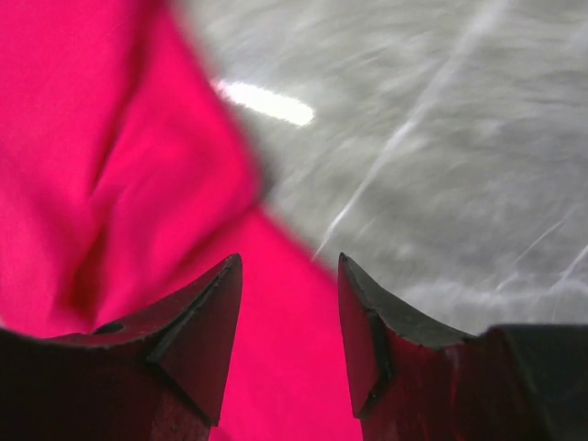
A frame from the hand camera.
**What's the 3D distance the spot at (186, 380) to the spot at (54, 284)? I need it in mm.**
Around 227mm.

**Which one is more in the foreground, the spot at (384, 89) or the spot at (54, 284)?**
The spot at (384, 89).

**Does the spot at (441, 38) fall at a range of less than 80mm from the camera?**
No.

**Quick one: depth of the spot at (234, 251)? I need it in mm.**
Around 229mm.

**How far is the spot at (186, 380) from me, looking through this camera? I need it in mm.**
Around 81mm.

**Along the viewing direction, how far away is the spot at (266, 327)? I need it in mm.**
Around 236mm.

